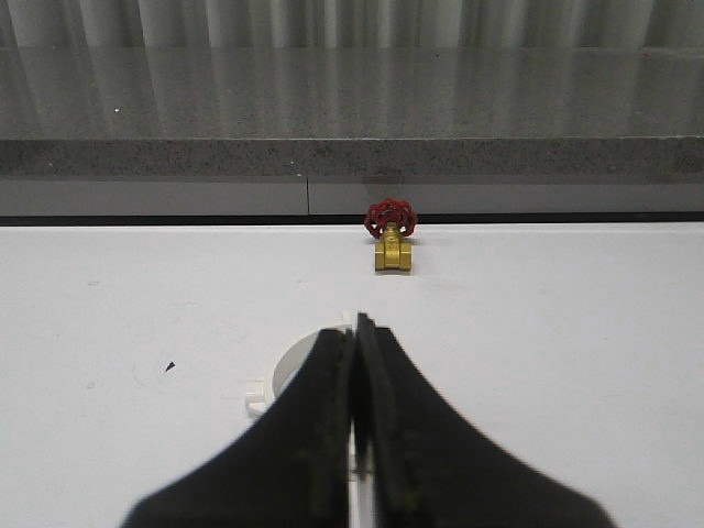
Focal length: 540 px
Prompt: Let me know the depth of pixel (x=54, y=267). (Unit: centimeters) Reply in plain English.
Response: I'd say 51 centimeters.

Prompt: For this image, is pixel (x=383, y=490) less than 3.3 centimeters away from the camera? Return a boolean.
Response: false

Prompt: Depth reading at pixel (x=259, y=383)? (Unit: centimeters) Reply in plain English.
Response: It's about 35 centimeters away.

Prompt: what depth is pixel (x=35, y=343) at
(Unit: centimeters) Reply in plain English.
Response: Pixel (x=35, y=343) sits about 41 centimeters away.

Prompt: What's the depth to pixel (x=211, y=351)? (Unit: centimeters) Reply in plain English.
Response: Maybe 40 centimeters.

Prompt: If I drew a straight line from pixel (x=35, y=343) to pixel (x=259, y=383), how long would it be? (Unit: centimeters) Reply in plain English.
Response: Just about 19 centimeters.

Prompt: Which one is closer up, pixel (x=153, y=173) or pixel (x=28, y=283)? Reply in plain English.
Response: Should be pixel (x=28, y=283).

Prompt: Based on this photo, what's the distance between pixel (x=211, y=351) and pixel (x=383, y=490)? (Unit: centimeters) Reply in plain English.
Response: Around 35 centimeters.

